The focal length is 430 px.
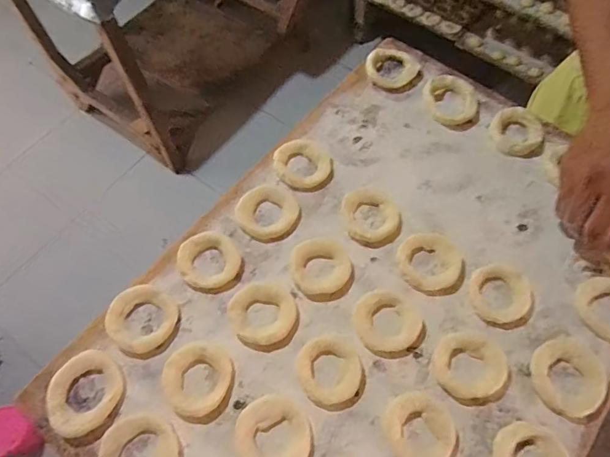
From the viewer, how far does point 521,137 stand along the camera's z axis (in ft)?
1.676

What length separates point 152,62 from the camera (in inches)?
71.30

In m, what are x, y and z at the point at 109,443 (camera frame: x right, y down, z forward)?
(-0.172, 0.190, 0.382)

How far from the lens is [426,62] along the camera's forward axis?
58.2cm

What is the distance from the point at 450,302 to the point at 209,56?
5.763 ft

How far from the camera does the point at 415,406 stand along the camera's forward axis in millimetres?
385

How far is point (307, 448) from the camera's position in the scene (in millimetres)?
381

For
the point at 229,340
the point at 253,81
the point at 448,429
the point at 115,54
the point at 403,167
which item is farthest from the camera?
the point at 253,81

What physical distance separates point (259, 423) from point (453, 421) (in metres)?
0.173

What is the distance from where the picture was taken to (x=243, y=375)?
41.1cm

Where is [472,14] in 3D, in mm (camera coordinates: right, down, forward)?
(643, -822, 1659)

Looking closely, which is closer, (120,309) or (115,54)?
(120,309)

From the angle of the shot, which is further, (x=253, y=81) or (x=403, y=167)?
(x=253, y=81)

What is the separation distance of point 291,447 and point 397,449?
0.302ft

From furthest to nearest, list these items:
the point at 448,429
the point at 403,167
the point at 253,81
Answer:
the point at 253,81 → the point at 403,167 → the point at 448,429

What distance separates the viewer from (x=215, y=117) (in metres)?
1.764

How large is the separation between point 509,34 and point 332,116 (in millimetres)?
1354

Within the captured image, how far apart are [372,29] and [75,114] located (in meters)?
1.350

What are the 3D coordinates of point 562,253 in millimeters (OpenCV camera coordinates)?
(272, 26, 455)

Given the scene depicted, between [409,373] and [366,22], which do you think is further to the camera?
[366,22]

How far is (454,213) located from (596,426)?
9.25 inches

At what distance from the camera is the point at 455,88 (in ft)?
1.784

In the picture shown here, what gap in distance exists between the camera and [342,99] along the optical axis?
0.553m
